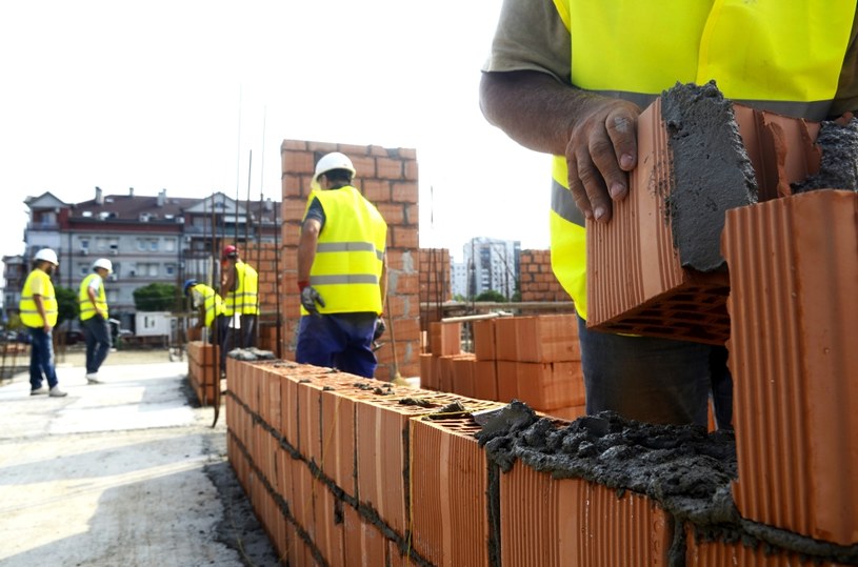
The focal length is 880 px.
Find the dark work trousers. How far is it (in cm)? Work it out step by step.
Position in the image: (645, 377)
Endpoints: (581, 359), (709, 393)
Span in pixels = sqrt((709 - 581)^2 + (393 - 359)^2) = 132 px
True span ≈ 40.0 cm
Distance = focal length * true span / span in pixels = 880 * 40.0 / 132 = 266.7 cm
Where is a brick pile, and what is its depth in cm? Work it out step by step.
Position in the image: (511, 363)
Endpoints: (420, 355), (580, 369)
Span in pixels = sqrt((580 - 420)^2 + (369 - 355)^2) = 161 px
True span ≈ 89.4 cm
Distance = focal length * true span / span in pixels = 880 * 89.4 / 161 = 488.6 cm
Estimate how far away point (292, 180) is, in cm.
670.5
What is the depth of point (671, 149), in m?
2.14
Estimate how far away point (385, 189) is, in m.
6.90
